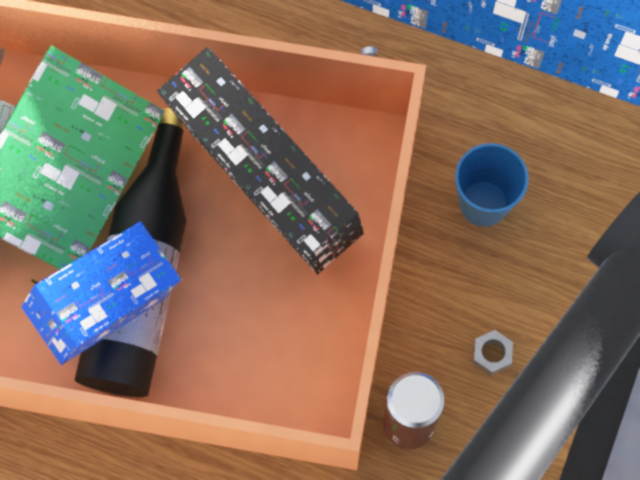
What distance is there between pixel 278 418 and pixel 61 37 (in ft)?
1.533

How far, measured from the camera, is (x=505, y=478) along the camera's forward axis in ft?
3.378

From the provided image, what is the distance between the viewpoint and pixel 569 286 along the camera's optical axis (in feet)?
4.980

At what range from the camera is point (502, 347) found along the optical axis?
4.888 feet

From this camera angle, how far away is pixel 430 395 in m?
1.349

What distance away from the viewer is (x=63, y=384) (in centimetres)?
148.8

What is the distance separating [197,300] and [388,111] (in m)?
0.294

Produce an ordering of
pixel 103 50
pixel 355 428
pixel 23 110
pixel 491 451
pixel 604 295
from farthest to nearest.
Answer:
pixel 103 50, pixel 23 110, pixel 355 428, pixel 604 295, pixel 491 451

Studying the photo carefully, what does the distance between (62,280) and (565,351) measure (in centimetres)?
49.3

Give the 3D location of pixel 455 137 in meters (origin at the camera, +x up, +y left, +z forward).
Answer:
(0.112, -0.148, 1.569)

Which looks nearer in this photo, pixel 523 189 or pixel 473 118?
pixel 523 189

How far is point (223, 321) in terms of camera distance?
1507 mm

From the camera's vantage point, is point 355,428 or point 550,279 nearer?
point 355,428

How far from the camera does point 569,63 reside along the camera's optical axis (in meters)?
1.885

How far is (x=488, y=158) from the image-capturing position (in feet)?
4.929

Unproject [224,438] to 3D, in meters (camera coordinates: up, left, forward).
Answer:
(-0.196, 0.094, 1.420)

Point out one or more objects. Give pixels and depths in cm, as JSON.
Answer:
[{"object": "nut", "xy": [497, 341], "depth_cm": 148.6}, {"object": "cup", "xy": [490, 183], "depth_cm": 154.9}]

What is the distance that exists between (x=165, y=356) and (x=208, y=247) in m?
0.126
